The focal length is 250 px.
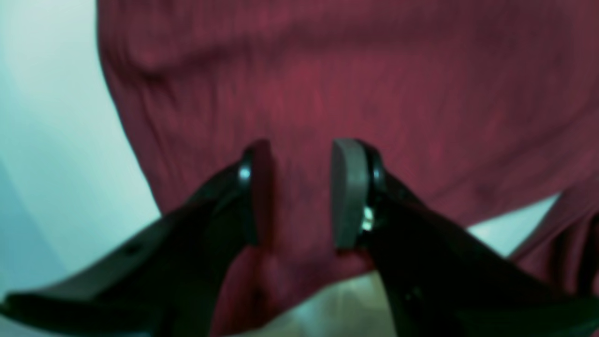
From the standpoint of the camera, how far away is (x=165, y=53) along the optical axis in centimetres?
13.0

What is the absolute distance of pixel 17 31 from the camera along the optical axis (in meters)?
0.14

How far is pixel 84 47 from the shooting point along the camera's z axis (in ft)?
0.45

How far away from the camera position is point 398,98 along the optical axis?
0.13 metres

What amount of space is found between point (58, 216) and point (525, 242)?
261 mm

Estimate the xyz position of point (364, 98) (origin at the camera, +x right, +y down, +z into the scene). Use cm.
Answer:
(3.1, -3.8, 13.3)

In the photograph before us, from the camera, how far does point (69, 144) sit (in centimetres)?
14.5

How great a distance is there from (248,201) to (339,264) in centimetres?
7.2

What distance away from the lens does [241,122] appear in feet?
0.45

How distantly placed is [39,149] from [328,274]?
7.29 inches

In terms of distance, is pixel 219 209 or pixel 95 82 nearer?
pixel 219 209

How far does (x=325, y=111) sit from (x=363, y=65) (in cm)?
3.0

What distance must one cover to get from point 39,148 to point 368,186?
0.19 meters

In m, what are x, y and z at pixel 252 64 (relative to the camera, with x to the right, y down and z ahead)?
(-0.027, -0.056, 0.132)

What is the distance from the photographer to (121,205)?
0.475 feet

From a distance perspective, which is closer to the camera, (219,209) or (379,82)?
(219,209)

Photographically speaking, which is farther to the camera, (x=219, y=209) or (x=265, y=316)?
(x=265, y=316)

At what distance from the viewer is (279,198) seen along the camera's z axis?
0.14 meters

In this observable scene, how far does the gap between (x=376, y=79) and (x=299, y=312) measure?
132 millimetres

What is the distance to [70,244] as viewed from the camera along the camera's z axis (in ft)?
0.51

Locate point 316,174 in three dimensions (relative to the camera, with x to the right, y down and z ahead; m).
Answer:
(0.006, 0.002, 0.135)
